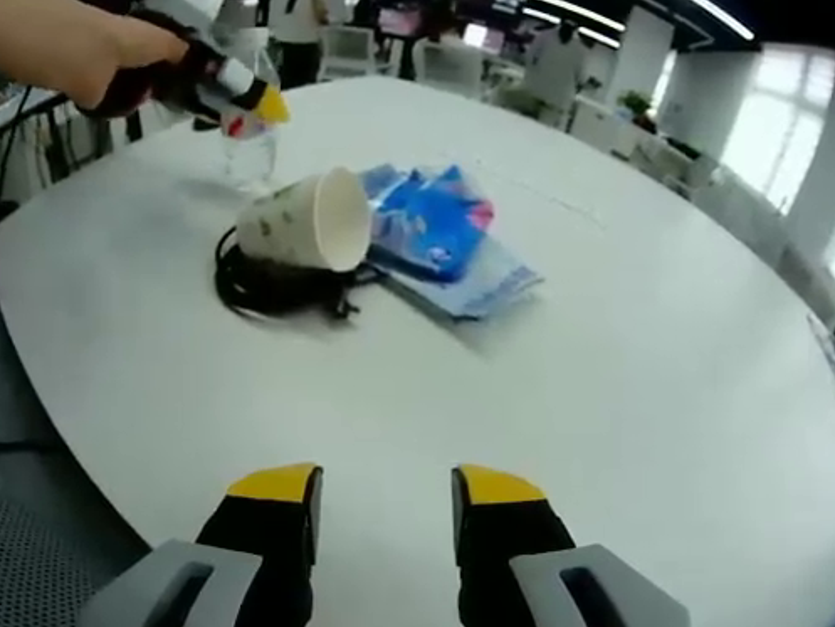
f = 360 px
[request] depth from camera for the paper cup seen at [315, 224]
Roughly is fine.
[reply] 0.21 m
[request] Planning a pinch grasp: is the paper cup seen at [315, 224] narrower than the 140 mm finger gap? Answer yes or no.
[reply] yes
